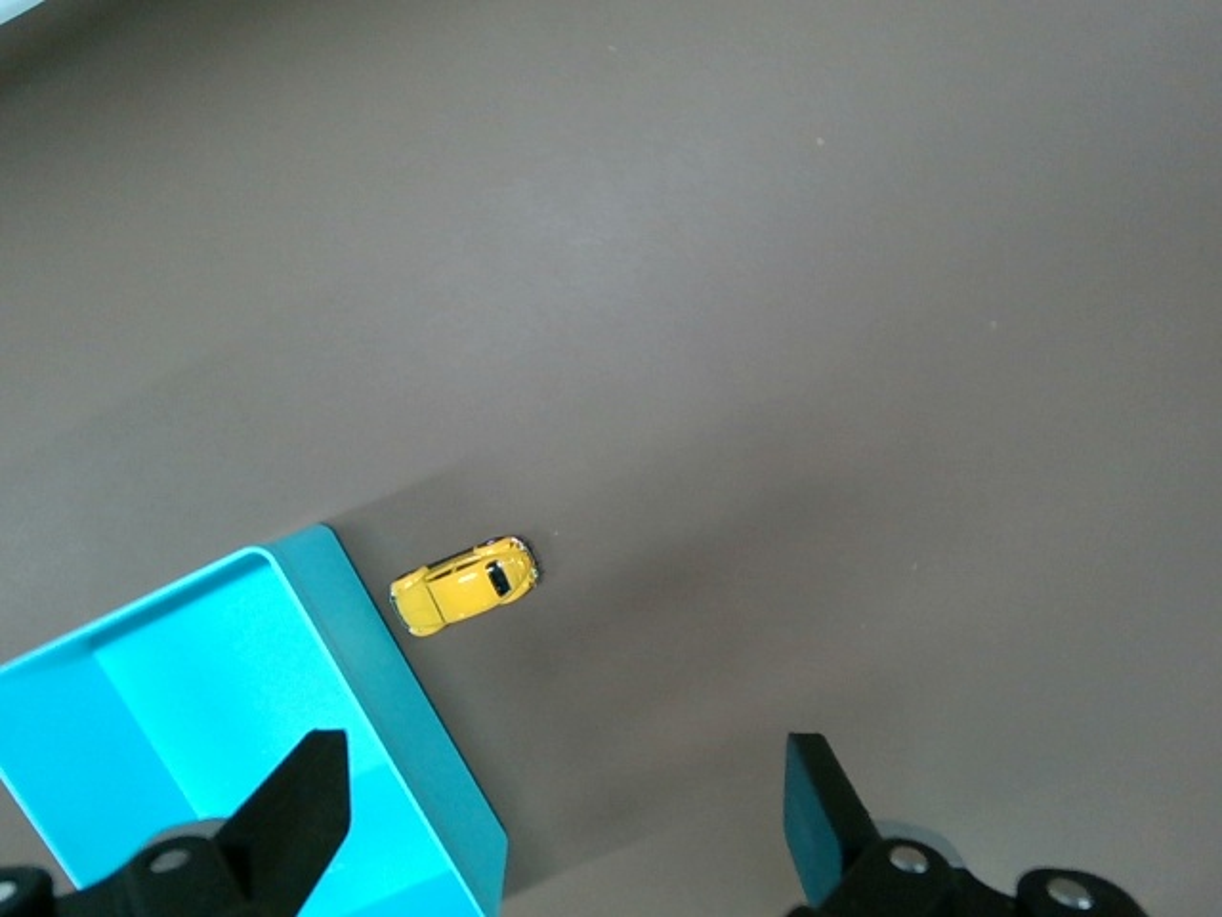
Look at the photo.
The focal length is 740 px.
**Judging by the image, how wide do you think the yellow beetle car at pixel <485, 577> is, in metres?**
0.045 metres.

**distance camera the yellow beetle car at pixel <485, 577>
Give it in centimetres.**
52.4 centimetres.

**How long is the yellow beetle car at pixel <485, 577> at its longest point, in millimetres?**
107 millimetres.

